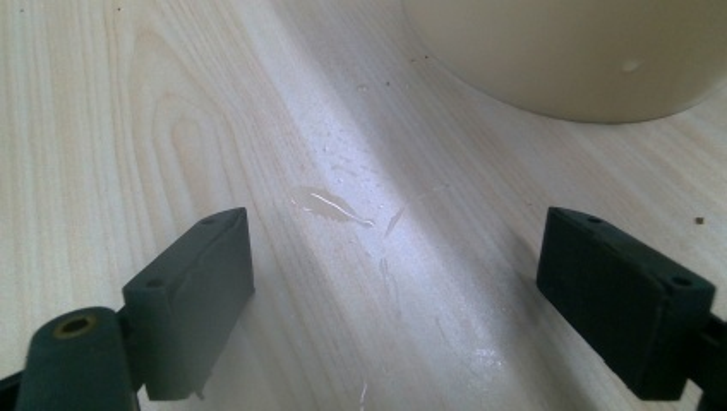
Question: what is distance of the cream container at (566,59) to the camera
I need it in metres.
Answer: 0.110 metres

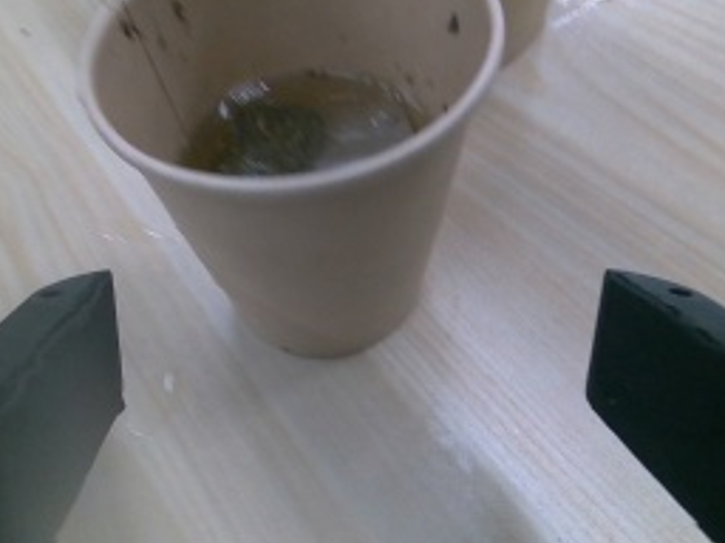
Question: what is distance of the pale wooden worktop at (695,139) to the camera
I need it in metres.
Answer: 0.196 metres

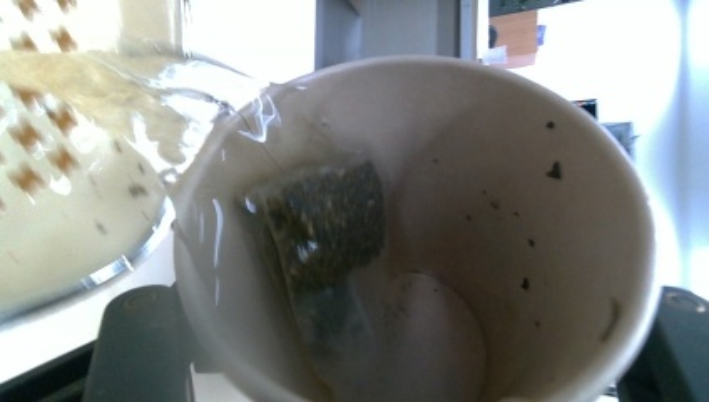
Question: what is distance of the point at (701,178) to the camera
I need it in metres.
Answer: 2.039 metres

